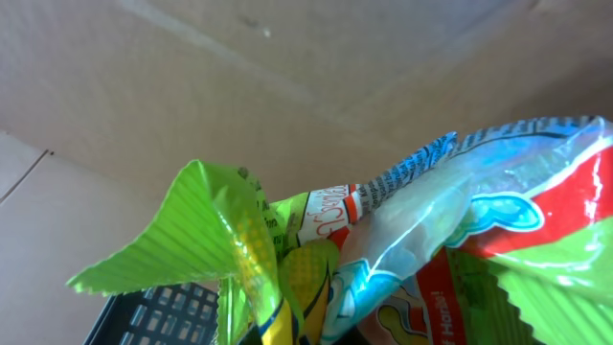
### Depth-wise, the point at (x=106, y=87) or the point at (x=384, y=51): which comes first? Tell me briefly.
the point at (x=384, y=51)

### For this image, is the camera closer to the point at (x=135, y=133) or not, when compared with the point at (x=217, y=213)? Write 1 for yes and 0 for no.
0

### What depth would a depth sensor at the camera report for the point at (x=96, y=174)? Tell me briefly.
Maybe 59.5cm.

### Tell me the distance from the viewpoint to the point at (x=94, y=113). Answer in a sentence.
The point at (x=94, y=113) sits about 37.1cm away.

